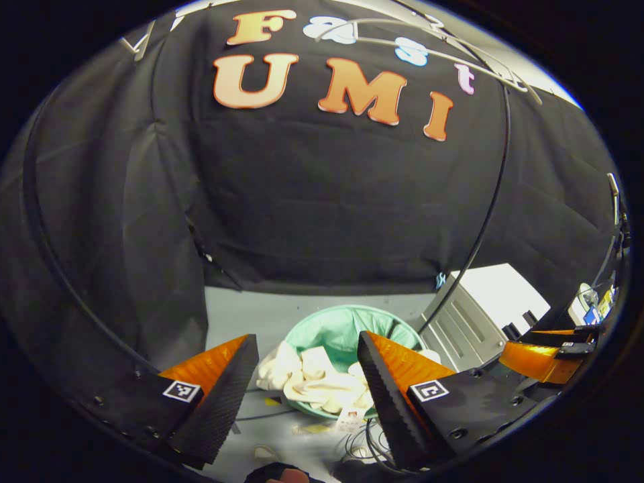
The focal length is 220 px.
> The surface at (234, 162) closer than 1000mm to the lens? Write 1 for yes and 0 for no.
1
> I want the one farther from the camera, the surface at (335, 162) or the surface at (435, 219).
the surface at (435, 219)
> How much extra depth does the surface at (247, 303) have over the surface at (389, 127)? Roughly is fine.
435mm
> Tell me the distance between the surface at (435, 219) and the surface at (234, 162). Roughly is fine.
994mm
